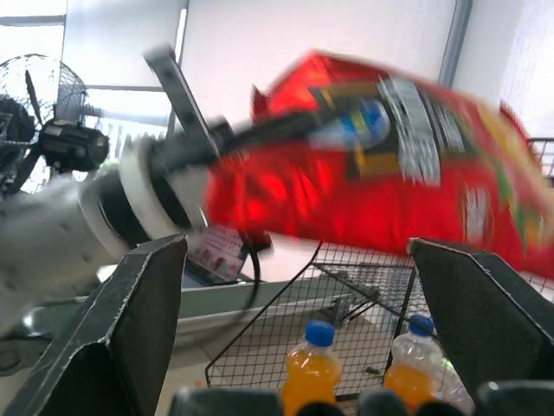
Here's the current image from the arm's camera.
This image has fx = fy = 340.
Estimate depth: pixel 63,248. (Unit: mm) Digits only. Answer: 185
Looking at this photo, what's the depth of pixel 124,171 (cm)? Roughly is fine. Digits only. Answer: 17
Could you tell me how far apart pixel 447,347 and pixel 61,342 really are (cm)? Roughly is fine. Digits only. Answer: 8
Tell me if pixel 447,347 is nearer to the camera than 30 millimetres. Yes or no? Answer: No
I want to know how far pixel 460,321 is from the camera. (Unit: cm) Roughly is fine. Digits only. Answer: 8
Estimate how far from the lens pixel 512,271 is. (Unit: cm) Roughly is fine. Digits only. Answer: 7
